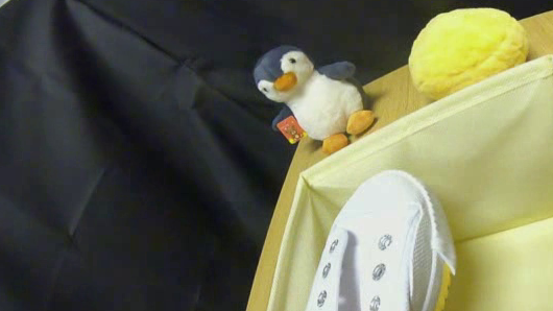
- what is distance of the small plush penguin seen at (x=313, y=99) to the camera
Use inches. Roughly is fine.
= 22
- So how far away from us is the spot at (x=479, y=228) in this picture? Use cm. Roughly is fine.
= 24
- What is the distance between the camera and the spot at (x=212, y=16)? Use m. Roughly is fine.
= 0.83
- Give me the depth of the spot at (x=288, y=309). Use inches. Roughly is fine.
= 7
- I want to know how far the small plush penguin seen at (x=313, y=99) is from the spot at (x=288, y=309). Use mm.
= 434
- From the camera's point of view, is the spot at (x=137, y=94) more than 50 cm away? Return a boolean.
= True
